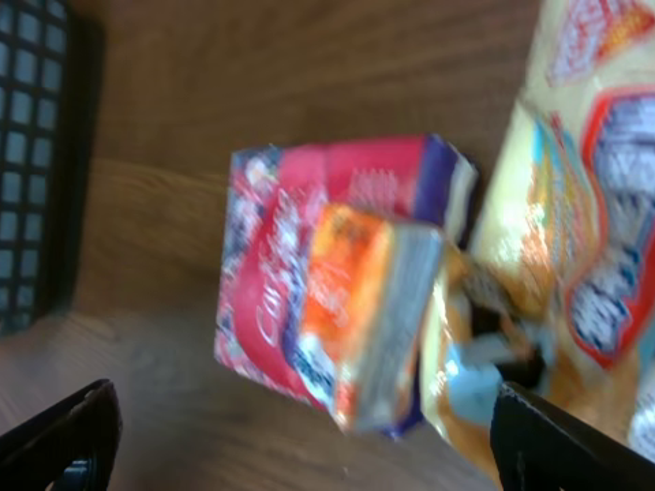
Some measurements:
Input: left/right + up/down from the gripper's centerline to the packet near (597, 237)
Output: right by 9.7 centimetres / up by 1.2 centimetres
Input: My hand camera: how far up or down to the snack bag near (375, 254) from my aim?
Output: up by 0.8 centimetres
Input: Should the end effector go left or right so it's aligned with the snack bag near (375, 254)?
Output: right
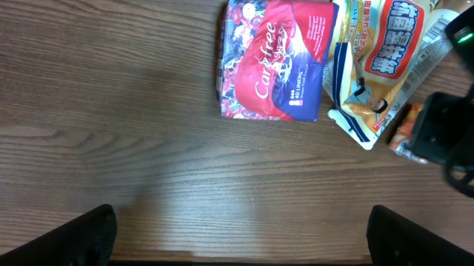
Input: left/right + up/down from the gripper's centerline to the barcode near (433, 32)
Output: right by 23.3 centimetres / up by 5.6 centimetres
